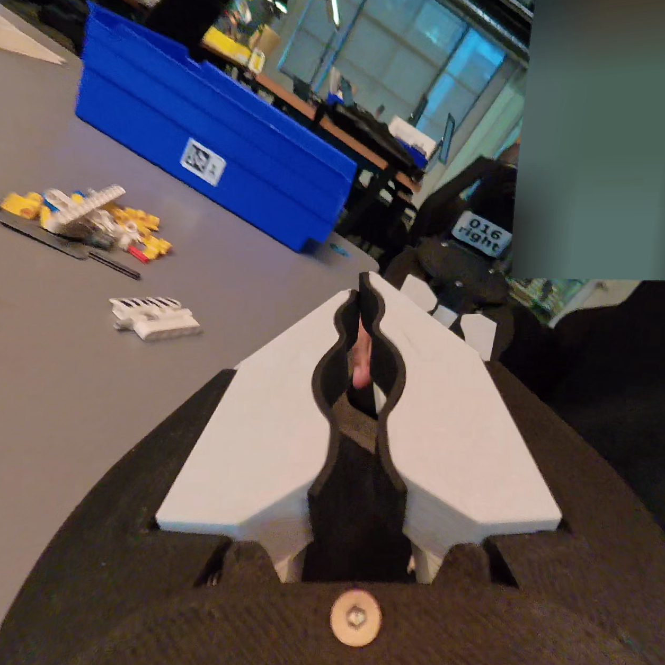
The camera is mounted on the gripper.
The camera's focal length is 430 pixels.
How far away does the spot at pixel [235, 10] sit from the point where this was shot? 4209 mm.
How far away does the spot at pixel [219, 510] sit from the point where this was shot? 68 mm.
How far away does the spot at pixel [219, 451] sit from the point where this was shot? 77 mm.
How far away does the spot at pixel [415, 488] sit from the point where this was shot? 69 mm.
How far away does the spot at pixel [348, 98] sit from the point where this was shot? 2033 mm.
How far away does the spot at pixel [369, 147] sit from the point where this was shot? 1613 mm.
